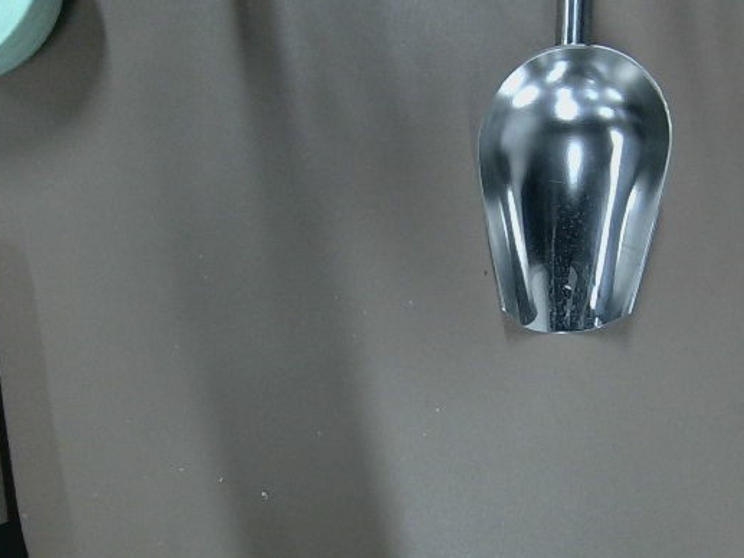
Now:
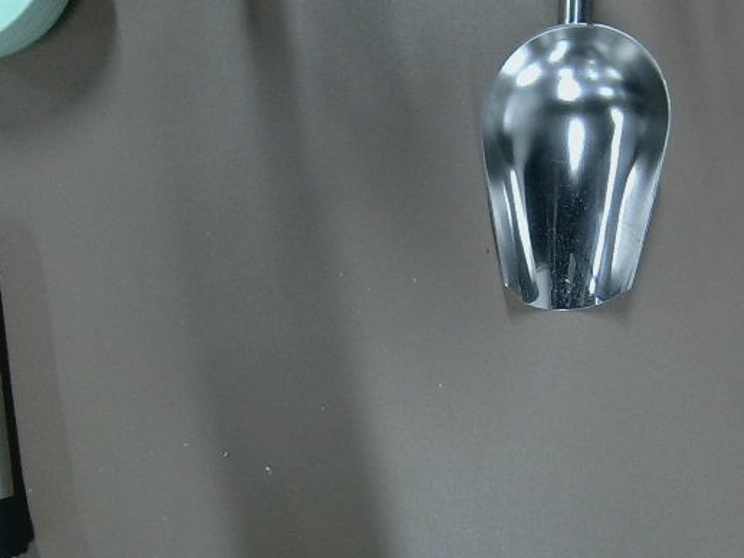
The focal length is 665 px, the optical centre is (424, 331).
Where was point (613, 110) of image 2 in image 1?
[613, 130]
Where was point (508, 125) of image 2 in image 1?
[505, 146]
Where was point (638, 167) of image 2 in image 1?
[638, 189]
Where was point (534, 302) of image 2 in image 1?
[533, 325]
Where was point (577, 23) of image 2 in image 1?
[576, 44]
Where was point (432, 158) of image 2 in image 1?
[428, 179]
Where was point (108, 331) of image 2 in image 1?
[101, 355]
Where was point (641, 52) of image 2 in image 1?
[641, 73]
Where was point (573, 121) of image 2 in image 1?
[572, 141]
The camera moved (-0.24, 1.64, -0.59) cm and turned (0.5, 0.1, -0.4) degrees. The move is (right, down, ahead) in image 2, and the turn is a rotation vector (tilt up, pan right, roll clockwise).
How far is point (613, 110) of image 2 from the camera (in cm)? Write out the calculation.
Same point in image 1: (613, 130)
Lens distortion: small
Without the rotation = (613, 130) rotated by (-0.5, -0.1, 0.4) degrees = (613, 138)
Parallax in y = 138 - 110 = 28 px
Pixels from centre = 138 - 331 = -193 px
Depth = (focal length × move down - pixels from centre × move ahead) / parallax = (665 × 1.64 - (-193) × (-0.59)) / 28 = (1090.6 - 113.87) / 28 = 976.73 / 28 = 34.9 cm
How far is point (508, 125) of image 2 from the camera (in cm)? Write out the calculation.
Same point in image 1: (505, 146)
Lens distortion: small
Without the rotation = (505, 146) rotated by (-0.5, -0.1, 0.4) degrees = (505, 153)
Parallax in y = 153 - 125 = 28 px
Pixels from centre = 153 - 331 = -178 px
Depth = (focal length × move down - pixels from centre × move ahead) / parallax = (665 × 1.64 - (-178) × (-0.59)) / 28 = (1090.6 - 105.02) / 28 = 985.58 / 28 = 35.2 cm
